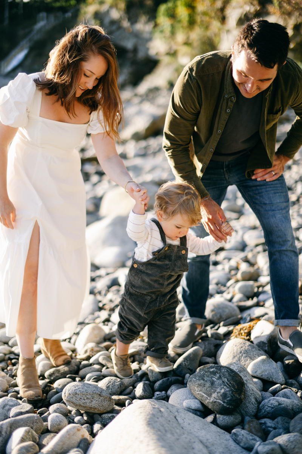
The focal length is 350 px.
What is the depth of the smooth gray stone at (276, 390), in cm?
224.4
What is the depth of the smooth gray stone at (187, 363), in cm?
254.9
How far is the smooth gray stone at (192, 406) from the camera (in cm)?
212.1
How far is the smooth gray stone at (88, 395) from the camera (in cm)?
210.7
